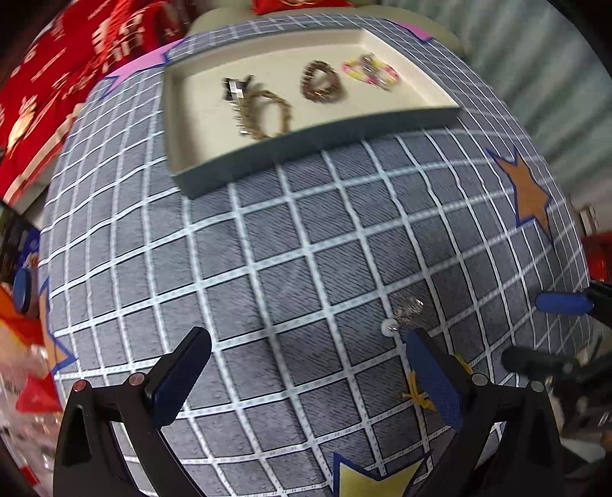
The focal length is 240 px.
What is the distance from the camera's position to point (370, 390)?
131mm

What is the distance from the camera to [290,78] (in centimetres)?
19.8

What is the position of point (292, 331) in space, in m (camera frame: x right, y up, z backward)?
(-0.010, -0.042, -0.139)

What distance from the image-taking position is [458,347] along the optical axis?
13.8 cm

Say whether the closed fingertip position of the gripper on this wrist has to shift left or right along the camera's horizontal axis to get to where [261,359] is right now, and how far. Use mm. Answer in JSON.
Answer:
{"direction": "left", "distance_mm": 29}

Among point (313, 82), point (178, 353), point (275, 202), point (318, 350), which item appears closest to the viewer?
point (178, 353)

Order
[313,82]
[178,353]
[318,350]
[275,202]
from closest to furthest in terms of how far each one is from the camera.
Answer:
[178,353] → [318,350] → [275,202] → [313,82]

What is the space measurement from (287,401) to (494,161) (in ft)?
1.008

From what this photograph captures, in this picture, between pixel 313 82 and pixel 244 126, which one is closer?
pixel 244 126

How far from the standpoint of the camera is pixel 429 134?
0.187 meters

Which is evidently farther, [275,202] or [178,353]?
[275,202]

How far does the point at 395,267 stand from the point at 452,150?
5.78 inches

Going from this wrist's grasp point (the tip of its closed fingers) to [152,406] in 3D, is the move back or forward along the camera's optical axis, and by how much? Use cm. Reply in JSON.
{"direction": "back", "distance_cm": 7.9}

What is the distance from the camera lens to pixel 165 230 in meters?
0.153

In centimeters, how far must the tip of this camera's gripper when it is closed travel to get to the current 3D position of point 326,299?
2.2

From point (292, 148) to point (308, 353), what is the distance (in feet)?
0.463

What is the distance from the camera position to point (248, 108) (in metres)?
0.178

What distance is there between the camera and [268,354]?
13.5cm

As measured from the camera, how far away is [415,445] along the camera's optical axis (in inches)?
4.68

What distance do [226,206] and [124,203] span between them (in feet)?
0.345

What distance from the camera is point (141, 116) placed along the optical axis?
189mm

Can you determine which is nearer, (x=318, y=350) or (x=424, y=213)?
(x=318, y=350)

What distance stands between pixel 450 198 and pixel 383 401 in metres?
0.165

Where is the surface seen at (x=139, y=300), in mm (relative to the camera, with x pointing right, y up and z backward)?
(-124, -28, -139)

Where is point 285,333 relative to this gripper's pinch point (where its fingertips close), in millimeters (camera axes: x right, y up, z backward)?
(-14, -9, -8)

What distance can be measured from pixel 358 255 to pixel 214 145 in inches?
5.78

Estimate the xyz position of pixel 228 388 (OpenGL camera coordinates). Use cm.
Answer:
(-5.1, -8.1, -12.8)
